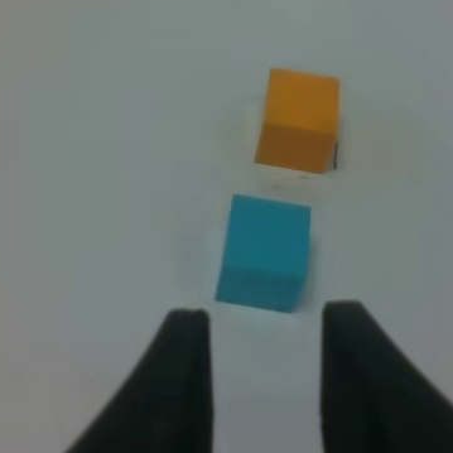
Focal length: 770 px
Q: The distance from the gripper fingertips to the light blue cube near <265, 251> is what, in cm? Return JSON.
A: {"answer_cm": 24.2}
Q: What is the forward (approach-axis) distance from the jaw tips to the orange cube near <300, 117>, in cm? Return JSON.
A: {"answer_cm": 28.5}
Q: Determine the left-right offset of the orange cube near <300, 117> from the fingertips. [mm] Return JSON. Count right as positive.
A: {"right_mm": 42}
